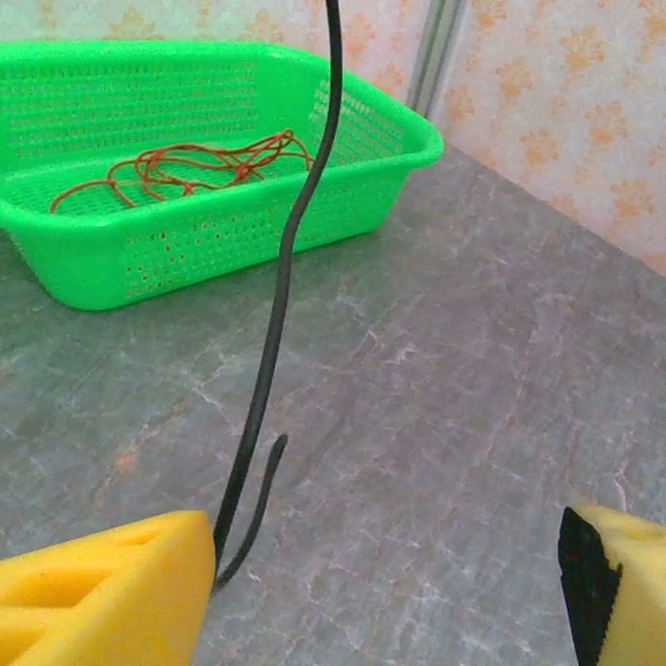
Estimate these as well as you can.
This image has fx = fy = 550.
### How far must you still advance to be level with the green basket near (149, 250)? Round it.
27 centimetres

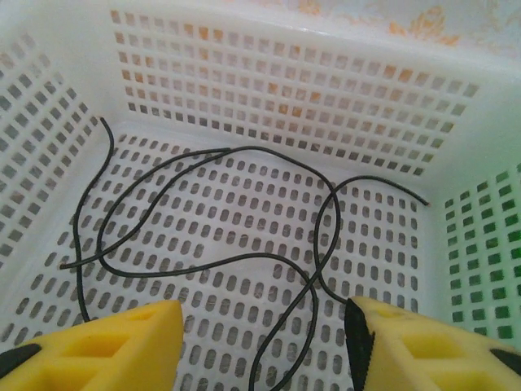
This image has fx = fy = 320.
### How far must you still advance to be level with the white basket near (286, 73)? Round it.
17 centimetres

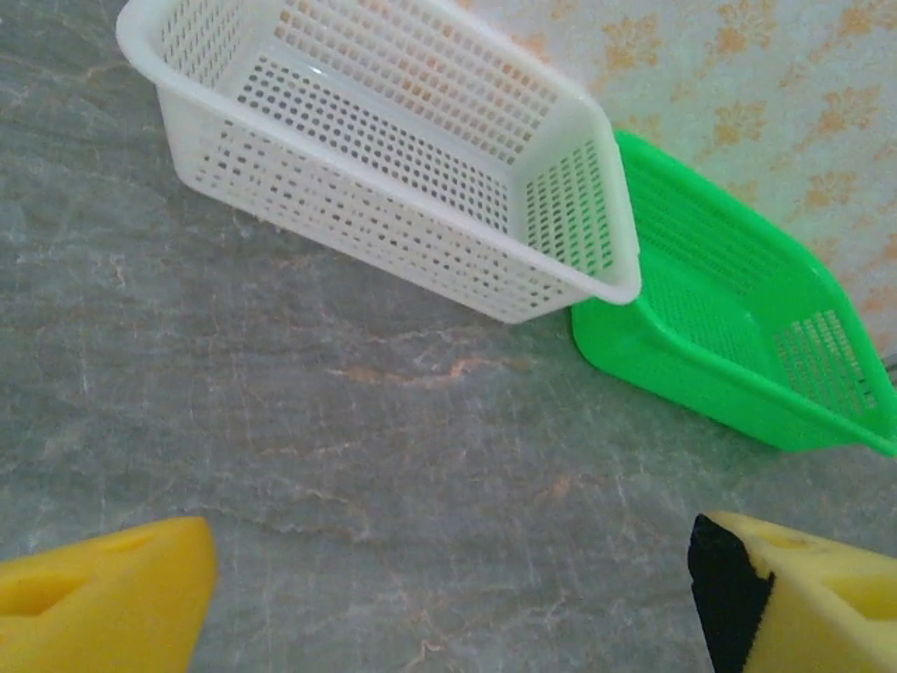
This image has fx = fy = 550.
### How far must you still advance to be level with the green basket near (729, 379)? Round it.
30 centimetres

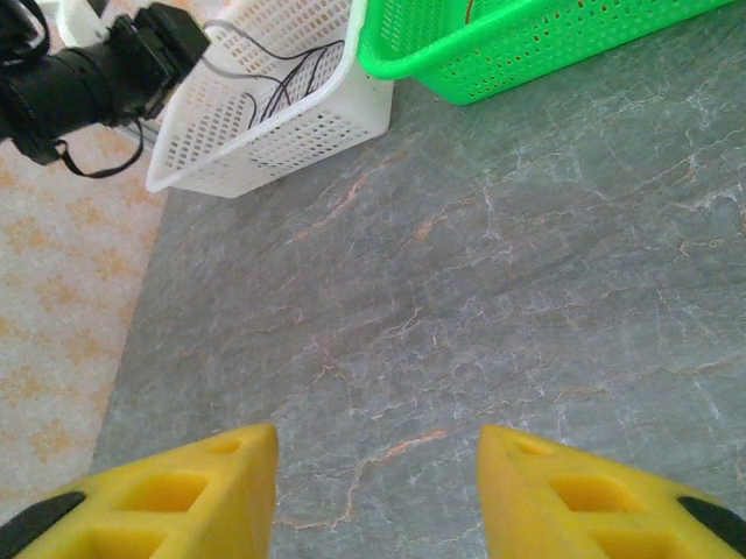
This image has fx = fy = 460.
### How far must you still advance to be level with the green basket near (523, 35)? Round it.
28 centimetres

